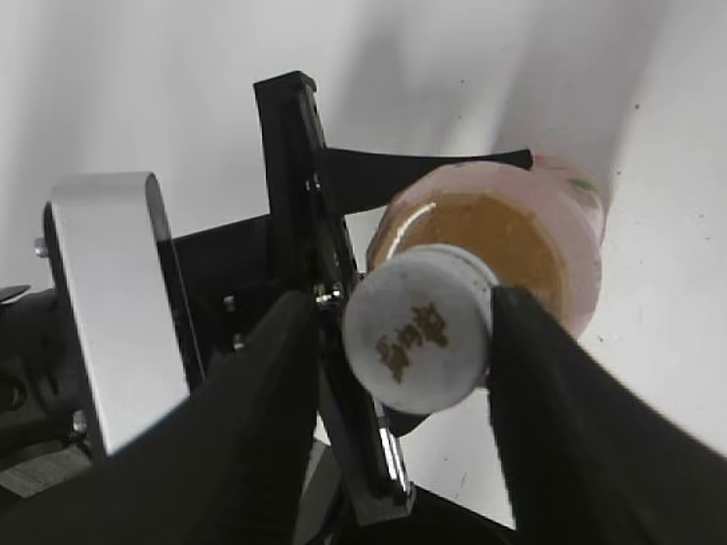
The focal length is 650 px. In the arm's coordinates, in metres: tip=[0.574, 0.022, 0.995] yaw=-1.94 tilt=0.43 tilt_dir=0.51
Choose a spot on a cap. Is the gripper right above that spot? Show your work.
Cap: at (417, 327)
Where the gripper would land: (404, 337)
Offset right in the image ~ 0.002 m
Offset up in the image ~ 0.003 m
Image right, in the arm's axes = (cos(yaw), sin(yaw)) = (cos(-1.94), sin(-1.94)) = (-0.361, -0.933)
Image up, in the arm's axes = (-sin(yaw), cos(yaw)) = (0.933, -0.361)
Move = offset right * image right + offset up * image up = 0.002 * (-0.361, -0.933) + 0.003 * (0.933, -0.361) = (0.002, -0.003) m
New position = tip + move = (0.574, 0.022) + (0.002, -0.003) = (0.576, 0.019) m
Length of the move = sqrt(0.002**2 + (-0.003)**2) = 0.004 m
Lined up (within 0.02 m)? 0.004 < 0.02, so yes
